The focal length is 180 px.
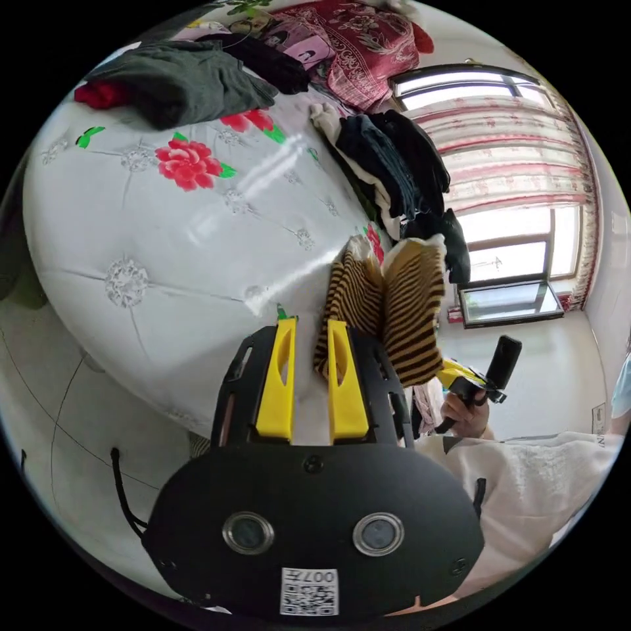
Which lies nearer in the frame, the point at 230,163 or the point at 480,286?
the point at 230,163

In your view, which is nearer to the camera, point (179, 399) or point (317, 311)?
point (179, 399)

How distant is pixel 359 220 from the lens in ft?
1.625

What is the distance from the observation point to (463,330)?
85.29 inches

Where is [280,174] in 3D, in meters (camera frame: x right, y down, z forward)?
(-0.062, -0.242, 0.247)

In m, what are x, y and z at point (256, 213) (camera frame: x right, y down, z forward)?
(-0.079, -0.136, 0.206)

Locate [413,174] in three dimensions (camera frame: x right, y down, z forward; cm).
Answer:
(30.2, -46.4, 43.2)

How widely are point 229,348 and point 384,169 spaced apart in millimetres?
639

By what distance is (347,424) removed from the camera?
0.208 ft

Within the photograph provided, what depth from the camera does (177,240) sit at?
0.126 meters

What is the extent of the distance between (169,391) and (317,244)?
0.969 ft

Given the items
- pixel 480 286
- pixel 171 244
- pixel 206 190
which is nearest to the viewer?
pixel 171 244

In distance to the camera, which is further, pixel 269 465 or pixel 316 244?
pixel 316 244

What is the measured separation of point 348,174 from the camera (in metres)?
0.473

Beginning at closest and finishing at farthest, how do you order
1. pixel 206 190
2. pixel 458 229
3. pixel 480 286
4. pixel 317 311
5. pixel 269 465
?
pixel 269 465 → pixel 206 190 → pixel 317 311 → pixel 458 229 → pixel 480 286

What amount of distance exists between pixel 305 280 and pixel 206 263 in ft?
0.487

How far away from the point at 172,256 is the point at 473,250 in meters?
2.769

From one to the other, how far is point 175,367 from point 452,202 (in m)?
2.138

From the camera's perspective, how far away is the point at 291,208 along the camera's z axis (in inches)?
10.33

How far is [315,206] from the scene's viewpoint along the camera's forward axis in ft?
1.037

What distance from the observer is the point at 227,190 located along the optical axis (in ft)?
0.564

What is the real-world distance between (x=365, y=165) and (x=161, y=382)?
2.183ft

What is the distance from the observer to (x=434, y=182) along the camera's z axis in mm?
417
